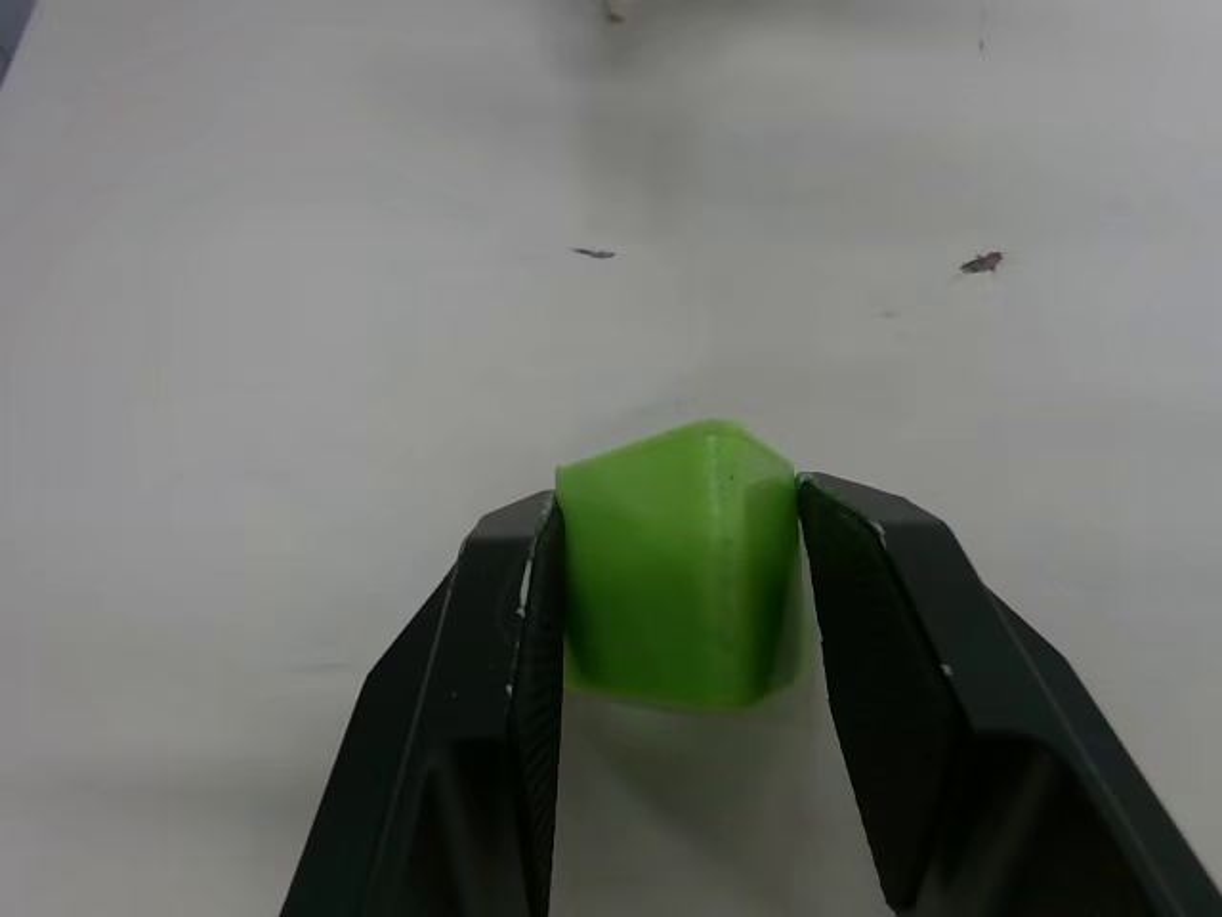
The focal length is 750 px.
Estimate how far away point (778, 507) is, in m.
0.09
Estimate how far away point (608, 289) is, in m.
0.12
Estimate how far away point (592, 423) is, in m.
0.11
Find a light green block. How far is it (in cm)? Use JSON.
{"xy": [680, 520], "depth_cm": 8.4}
